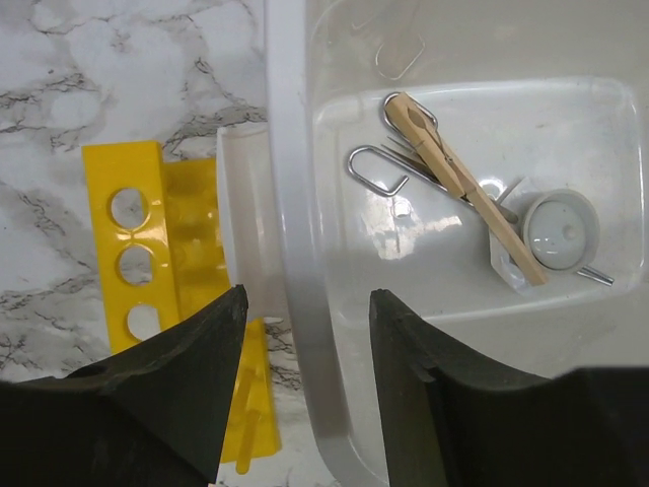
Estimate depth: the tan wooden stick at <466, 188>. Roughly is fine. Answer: approx. 30 cm
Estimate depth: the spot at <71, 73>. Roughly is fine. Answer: approx. 29 cm
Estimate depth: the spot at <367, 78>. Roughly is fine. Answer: approx. 30 cm
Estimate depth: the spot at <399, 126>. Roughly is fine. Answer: approx. 30 cm
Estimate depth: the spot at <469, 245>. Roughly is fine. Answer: approx. 33 cm
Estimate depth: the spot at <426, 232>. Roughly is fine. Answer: approx. 32 cm
